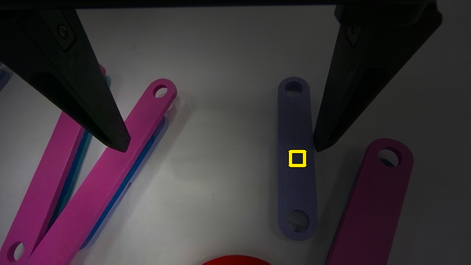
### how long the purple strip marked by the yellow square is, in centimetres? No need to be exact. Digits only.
9

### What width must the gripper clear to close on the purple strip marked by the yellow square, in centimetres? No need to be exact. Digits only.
2

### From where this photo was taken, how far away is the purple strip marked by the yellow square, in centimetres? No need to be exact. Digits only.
12

